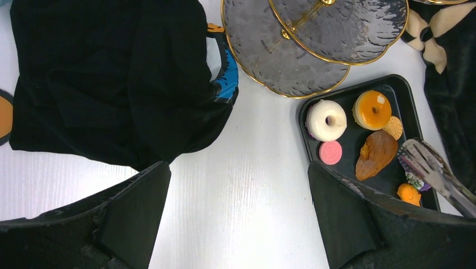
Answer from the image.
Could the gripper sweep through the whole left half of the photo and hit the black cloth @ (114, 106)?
Yes.

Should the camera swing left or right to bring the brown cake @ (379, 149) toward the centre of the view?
Right.

